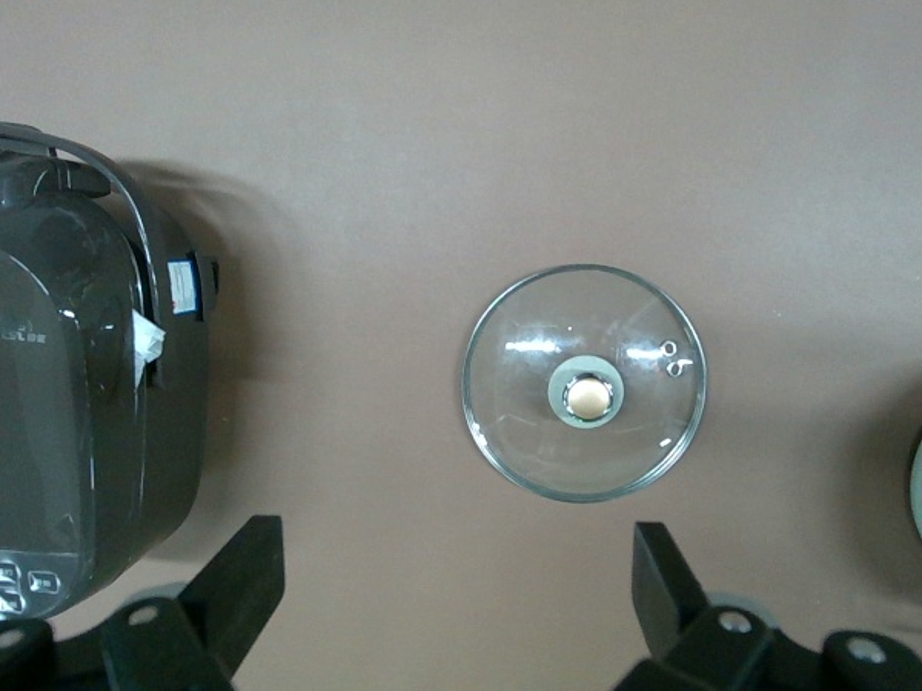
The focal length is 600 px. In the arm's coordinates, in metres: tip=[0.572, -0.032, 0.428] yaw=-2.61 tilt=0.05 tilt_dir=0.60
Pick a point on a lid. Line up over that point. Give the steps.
Lid: at (586, 375)
Spot straight below the gripper: (510, 352)
Gap right in the picture ≈ 0.072 m
Gap up in the picture ≈ -0.018 m
Picture right, in the arm's axes = (cos(yaw), sin(yaw)) = (cos(-2.61), sin(-2.61)) = (-0.862, -0.507)
Picture up, in the arm's axes = (-sin(yaw), cos(yaw)) = (0.507, -0.862)
Move = gap right × picture right + gap up × picture up = 0.072 × (-0.862, -0.507) + (-0.018) × (0.507, -0.862) = (-0.071, -0.021) m
Goal = tip + move = (0.572, -0.032) + (-0.071, -0.021) = (0.501, -0.053) m
Distance to move = √((-0.071)² + (-0.021)²) = 0.074 m
Lined up already (within 0.02 m)? 0.074 ≥ 0.02, so no
